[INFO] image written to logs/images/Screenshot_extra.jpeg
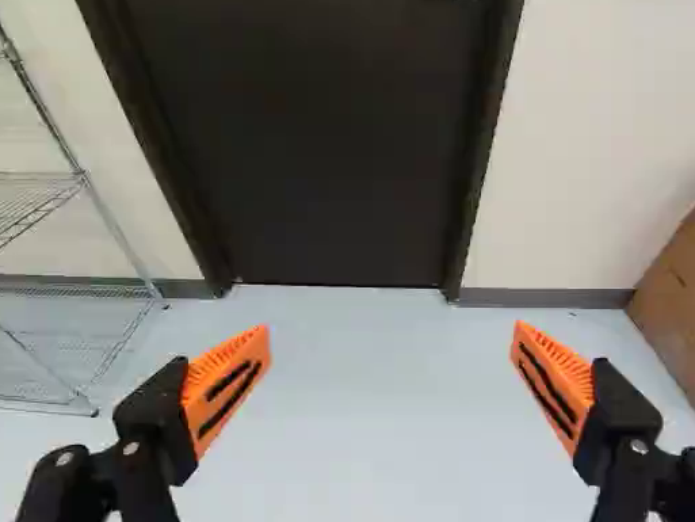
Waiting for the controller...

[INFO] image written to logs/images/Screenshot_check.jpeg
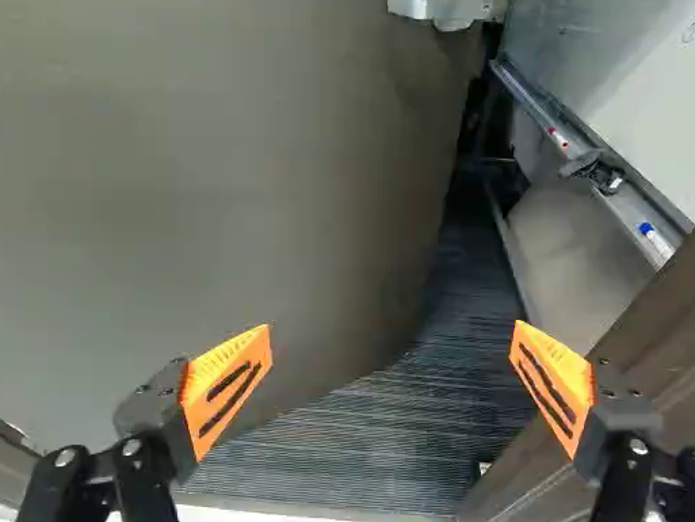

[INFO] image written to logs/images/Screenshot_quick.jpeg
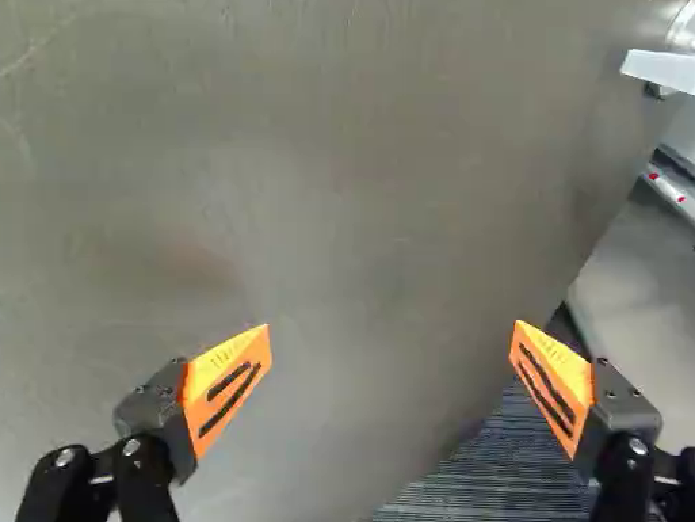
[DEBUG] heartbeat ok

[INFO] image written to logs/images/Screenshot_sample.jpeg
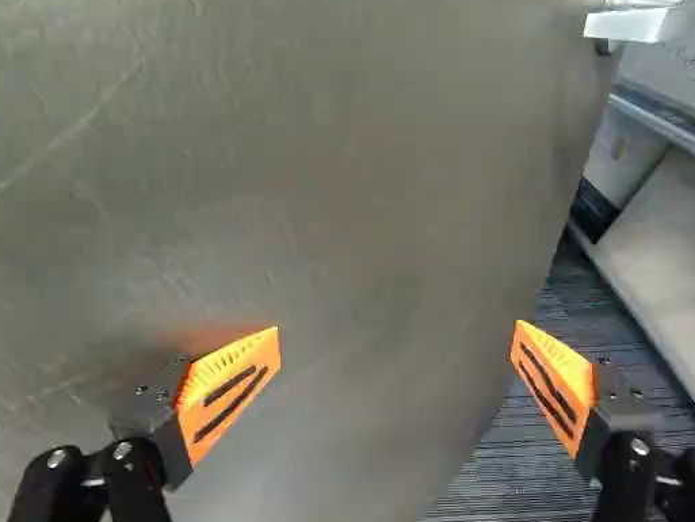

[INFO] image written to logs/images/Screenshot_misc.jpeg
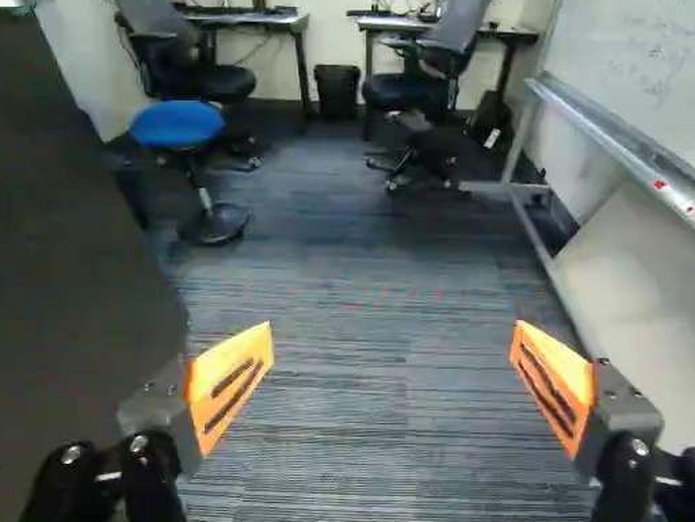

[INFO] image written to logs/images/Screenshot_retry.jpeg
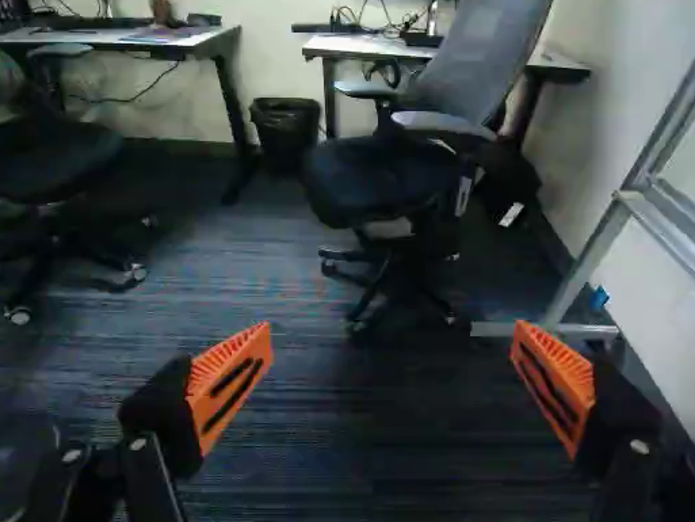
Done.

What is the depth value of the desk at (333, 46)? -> 136.9cm
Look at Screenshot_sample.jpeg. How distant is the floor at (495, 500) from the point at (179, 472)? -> 96.5cm
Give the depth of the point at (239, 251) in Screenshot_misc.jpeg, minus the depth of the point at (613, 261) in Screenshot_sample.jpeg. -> 36.9cm
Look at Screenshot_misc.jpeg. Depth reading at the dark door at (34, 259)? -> 63.5cm
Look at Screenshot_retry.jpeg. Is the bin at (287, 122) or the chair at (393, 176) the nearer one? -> The chair
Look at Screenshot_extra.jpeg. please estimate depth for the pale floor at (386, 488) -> 90.2cm
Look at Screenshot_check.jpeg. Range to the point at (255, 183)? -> 53.5cm
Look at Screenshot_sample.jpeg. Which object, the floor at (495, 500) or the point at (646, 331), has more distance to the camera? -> The point at (646, 331)
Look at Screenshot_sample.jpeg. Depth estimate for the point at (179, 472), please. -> 12.5cm
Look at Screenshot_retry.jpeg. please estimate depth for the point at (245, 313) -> 128.7cm
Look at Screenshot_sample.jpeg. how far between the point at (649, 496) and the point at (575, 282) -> 147.1cm
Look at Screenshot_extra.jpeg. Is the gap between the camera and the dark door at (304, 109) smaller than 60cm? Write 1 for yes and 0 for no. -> 0
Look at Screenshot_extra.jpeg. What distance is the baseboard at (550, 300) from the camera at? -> 125.8cm
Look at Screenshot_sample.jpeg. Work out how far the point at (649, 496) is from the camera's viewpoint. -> 7.9cm
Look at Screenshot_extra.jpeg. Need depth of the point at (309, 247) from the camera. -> 136.4cm
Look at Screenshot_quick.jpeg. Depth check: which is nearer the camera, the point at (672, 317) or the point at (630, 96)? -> The point at (630, 96)
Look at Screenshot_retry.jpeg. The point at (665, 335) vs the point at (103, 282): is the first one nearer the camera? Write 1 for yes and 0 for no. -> 1
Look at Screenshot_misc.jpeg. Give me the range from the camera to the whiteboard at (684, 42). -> 67.0cm
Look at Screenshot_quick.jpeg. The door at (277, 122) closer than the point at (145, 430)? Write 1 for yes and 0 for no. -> 0
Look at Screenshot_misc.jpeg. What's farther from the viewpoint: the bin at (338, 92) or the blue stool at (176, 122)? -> The bin
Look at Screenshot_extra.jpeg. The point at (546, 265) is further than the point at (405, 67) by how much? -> 29.4cm
